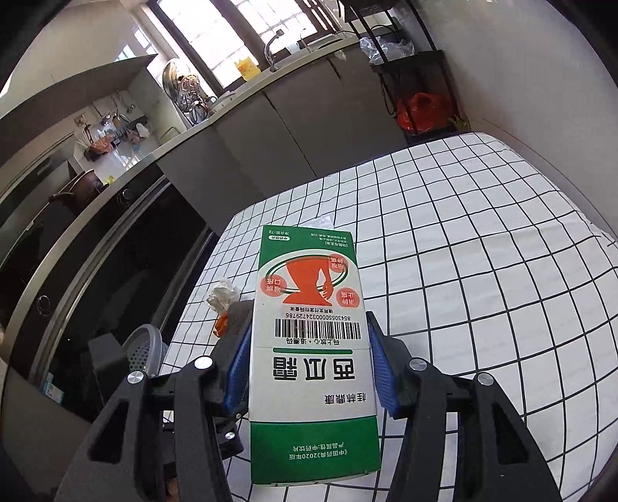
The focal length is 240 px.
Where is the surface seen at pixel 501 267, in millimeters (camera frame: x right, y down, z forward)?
(194, 4, 182)

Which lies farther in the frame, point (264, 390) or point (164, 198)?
point (164, 198)

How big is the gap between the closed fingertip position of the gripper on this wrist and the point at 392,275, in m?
0.15

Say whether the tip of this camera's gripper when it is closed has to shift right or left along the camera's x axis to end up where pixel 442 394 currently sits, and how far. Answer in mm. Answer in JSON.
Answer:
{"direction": "right", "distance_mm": 41}

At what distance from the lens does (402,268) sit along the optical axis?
252 mm

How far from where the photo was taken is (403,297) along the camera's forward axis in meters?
0.23

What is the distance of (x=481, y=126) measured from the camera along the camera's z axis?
492 mm

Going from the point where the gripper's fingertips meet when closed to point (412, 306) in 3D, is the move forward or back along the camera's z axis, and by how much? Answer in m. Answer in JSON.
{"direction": "forward", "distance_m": 0.086}

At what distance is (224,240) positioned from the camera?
0.57m

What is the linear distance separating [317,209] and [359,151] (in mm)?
852

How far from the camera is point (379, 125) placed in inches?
38.52

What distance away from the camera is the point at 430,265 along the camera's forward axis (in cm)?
23.4

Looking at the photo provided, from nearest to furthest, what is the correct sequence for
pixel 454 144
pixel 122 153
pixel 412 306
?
pixel 412 306, pixel 454 144, pixel 122 153

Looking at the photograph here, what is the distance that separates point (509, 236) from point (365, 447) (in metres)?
0.26

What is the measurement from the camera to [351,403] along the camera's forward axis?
83 mm

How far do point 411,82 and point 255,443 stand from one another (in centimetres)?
122.1

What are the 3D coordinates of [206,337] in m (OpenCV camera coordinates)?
(-0.168, 0.121, 0.346)

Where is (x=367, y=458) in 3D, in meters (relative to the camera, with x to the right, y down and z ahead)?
(0.023, 0.077, 0.068)

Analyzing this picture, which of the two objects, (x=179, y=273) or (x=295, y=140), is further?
(x=295, y=140)

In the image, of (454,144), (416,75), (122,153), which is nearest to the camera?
(454,144)

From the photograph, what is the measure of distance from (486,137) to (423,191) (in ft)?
0.75

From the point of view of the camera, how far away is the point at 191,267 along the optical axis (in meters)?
0.83

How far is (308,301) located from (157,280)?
2.561 feet

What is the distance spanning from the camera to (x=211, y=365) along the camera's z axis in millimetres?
73

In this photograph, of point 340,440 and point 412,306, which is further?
point 412,306

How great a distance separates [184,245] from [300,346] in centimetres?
88.2

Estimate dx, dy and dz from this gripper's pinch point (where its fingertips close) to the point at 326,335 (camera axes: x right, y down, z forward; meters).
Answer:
(0.006, -0.005, -0.030)
